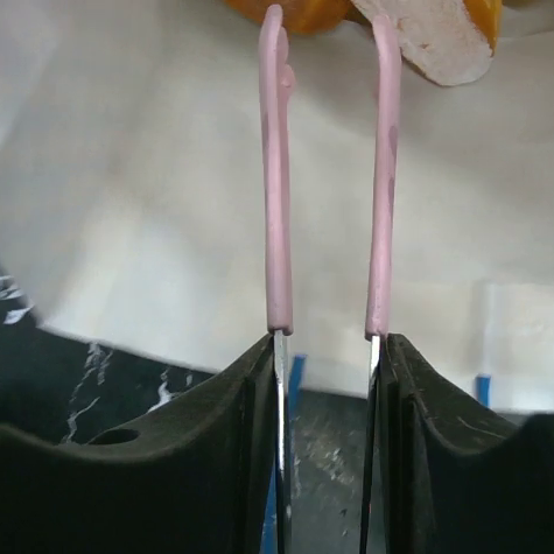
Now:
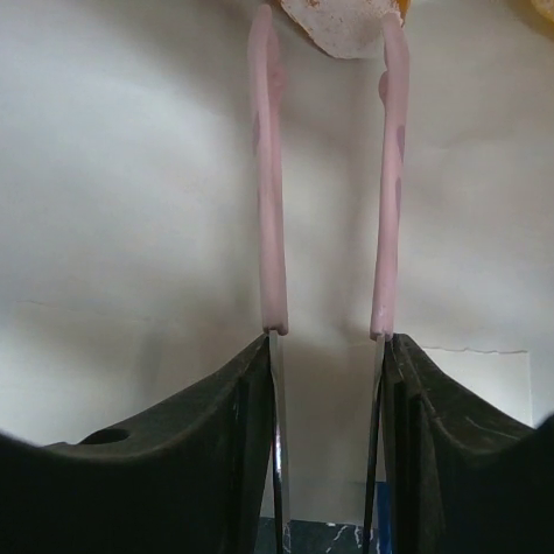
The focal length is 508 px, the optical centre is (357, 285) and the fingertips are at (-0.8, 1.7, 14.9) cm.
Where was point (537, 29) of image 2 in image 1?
out of view
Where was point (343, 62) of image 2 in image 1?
[449, 89]
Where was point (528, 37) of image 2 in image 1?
out of view
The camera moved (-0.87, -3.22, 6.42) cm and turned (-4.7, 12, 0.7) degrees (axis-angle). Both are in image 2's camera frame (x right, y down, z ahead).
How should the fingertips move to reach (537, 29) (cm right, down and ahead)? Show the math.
Same point in image 1: out of view, so can't triangulate
Estimated depth ~ 19.3 cm
Right of the camera = (x - centre x) * depth / focal length = (537 - 357) * 19.3 / 508 = 6.8 cm
Down from the camera = (y - centre y) * depth / focal length = (29 - 285) * 19.3 / 508 = -9.7 cm
From the fingertips = (right, down, depth) - fingertips = (6.8, -9.7, 19.3) - (-0.8, 1.7, 14.9) = (7.6, -11.4, 4.4) cm
Between the fingers? no
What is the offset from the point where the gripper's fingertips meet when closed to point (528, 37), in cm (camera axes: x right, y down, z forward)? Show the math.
Same point in image 1: out of view, so can't triangulate
Estimated depth ~ 19.3 cm
Right of the camera = (x - centre x) * depth / focal length = (528 - 357) * 19.3 / 508 = 6.5 cm
Down from the camera = (y - centre y) * depth / focal length = (37 - 285) * 19.3 / 508 = -9.4 cm
From the fingertips = (right, down, depth) - fingertips = (6.5, -9.4, 19.3) - (-0.8, 1.7, 14.9) = (7.3, -11.1, 4.4) cm
Between the fingers? no
